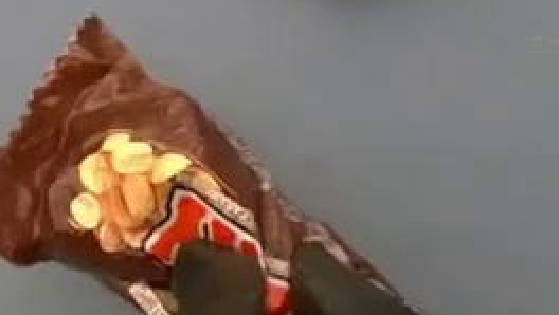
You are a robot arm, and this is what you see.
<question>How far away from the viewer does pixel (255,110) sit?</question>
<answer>11.9cm from the camera.</answer>
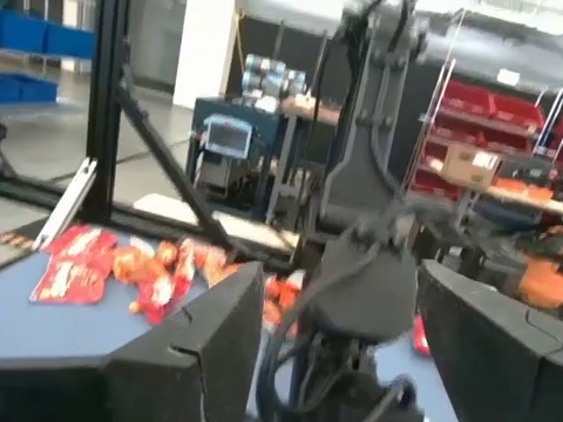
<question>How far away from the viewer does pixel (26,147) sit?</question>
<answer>304.6cm from the camera.</answer>
